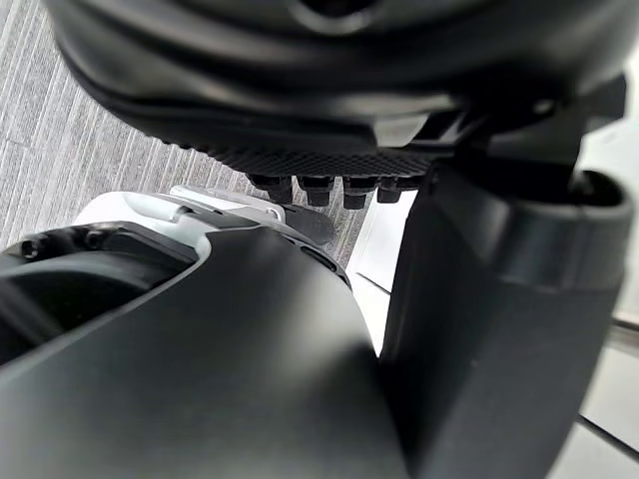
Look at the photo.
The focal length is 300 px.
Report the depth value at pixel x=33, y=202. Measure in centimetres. It's 56.0 centimeters away.
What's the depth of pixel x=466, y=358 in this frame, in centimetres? 4.7 centimeters from the camera.
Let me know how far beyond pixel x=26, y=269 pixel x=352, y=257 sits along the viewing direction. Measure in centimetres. Looks like 54.0 centimeters.
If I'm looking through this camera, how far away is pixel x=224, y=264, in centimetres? 8.0 centimeters.
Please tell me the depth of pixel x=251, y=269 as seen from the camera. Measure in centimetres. Pixel x=251, y=269 sits about 8.1 centimeters away.
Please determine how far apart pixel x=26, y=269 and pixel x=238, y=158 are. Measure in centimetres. Approximately 7.2 centimeters.
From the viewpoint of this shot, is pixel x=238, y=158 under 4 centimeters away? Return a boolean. False
